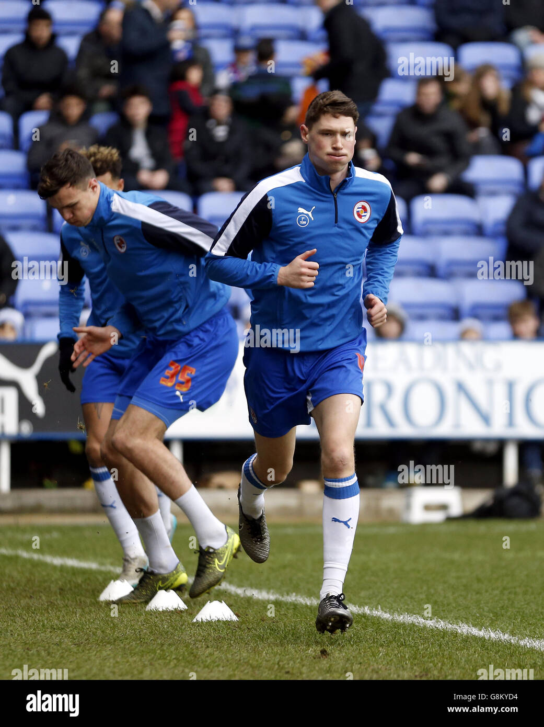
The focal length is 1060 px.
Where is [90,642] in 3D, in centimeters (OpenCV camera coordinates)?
(-71, 109, 417)

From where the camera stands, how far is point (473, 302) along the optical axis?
12.6m

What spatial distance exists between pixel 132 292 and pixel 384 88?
1078cm

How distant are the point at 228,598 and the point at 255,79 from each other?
9447 millimetres

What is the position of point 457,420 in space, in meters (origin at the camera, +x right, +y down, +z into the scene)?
(1.89, 0.58, 10.82)

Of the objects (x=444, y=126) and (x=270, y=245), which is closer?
(x=270, y=245)

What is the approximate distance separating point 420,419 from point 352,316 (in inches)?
243

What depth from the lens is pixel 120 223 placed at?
17.3 ft

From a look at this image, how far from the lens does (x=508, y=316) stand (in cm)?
1153

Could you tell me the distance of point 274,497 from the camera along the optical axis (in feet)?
35.5

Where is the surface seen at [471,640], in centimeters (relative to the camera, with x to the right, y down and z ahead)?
(82, 113, 434)

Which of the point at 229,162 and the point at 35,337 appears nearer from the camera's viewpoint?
the point at 35,337

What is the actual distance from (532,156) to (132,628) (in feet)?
38.9

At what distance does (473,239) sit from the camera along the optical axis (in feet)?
43.2

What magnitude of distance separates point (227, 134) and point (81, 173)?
8078mm

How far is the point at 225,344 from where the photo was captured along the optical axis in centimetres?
551

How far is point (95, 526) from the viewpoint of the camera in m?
9.62

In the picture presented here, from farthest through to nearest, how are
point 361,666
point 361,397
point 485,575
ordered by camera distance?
point 485,575 > point 361,397 > point 361,666

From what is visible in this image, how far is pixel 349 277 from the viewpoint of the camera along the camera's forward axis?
4.75 metres

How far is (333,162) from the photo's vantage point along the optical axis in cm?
455

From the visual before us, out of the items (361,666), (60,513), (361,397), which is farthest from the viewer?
(60,513)

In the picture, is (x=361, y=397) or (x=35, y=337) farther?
(x=35, y=337)

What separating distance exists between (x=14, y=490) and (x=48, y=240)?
3.09 metres
